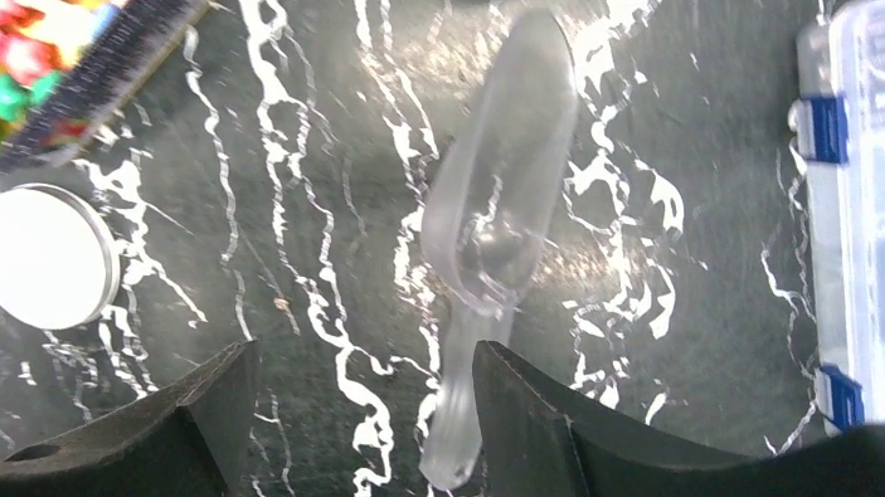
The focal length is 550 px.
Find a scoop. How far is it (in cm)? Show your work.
Pixel: (495, 189)
Edges: (422, 228), (536, 263)
Size in the image = sqrt((536 - 422)^2 + (263 - 228)^2) = 119 px
Actual size: about 5.9 cm
Depth = focal length * actual size / size in the image = 550 * 5.9 / 119 = 27.3 cm
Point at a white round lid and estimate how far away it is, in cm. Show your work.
Pixel: (47, 254)
Edges: (23, 186), (70, 327)
Size in the image = sqrt((70 - 23)^2 + (327 - 186)^2) = 149 px
Actual size: about 8.3 cm
Depth = focal length * actual size / size in the image = 550 * 8.3 / 149 = 30.6 cm
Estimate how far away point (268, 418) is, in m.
0.324
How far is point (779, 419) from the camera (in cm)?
27.2
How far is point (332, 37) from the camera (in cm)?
25.8
